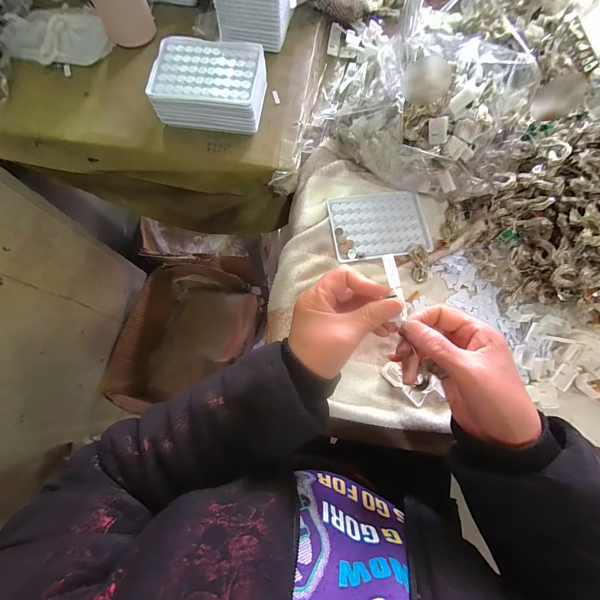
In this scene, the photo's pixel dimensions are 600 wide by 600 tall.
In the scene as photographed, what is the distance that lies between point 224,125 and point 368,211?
217 millimetres

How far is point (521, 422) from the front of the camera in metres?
0.199

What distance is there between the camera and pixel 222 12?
403mm

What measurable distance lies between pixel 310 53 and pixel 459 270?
39.3 cm

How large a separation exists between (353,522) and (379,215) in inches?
13.44

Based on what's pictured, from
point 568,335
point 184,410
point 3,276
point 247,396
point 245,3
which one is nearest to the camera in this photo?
point 247,396

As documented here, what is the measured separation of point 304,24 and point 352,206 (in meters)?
0.324

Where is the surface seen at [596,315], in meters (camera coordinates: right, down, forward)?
(0.348, 0.018, 0.342)

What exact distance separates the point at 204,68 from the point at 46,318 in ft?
1.722

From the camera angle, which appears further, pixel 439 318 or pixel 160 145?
pixel 160 145

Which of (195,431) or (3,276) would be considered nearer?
(195,431)

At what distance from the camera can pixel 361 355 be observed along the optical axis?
0.344 metres

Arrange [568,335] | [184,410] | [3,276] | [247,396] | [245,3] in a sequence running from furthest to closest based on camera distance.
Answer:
[3,276]
[245,3]
[568,335]
[184,410]
[247,396]

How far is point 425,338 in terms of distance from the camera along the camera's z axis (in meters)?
0.222

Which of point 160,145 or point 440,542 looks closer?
point 440,542

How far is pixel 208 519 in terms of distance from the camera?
172 mm

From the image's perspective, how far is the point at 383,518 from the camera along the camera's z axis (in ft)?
0.862

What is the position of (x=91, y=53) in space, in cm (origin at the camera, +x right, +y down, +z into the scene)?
(-31.2, -36.9, 43.6)

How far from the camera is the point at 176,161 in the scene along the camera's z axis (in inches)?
15.31

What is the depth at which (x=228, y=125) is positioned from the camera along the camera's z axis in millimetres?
375

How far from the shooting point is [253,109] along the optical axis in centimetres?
36.1

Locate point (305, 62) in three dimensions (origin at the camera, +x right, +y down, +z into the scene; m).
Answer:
(0.008, -0.357, 0.438)

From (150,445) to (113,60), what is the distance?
0.534 metres
